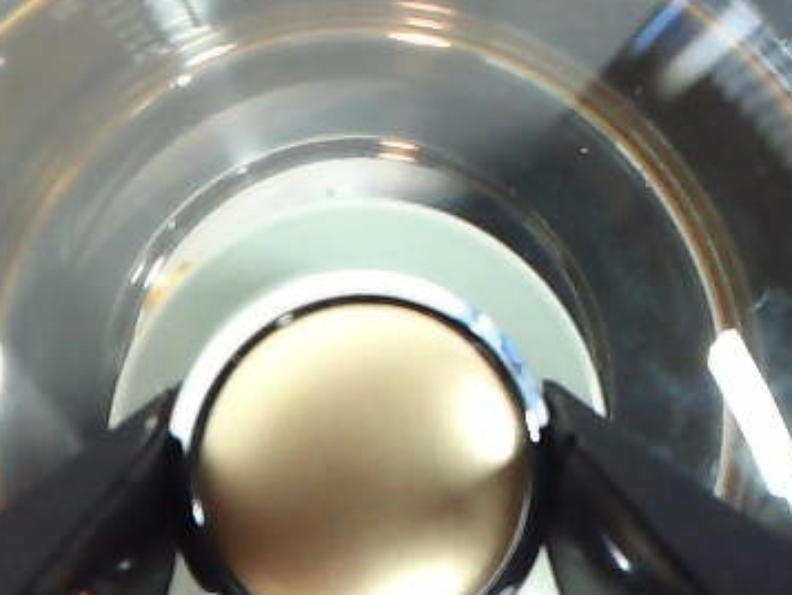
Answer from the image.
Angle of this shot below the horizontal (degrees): 88
